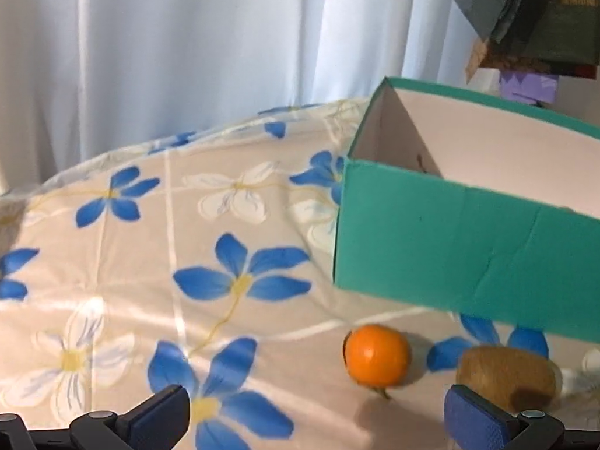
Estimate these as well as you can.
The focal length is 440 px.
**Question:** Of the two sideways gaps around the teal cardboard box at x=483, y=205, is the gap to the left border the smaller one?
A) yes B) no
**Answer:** B

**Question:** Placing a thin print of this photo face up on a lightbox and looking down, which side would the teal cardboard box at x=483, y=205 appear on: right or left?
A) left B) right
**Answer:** B

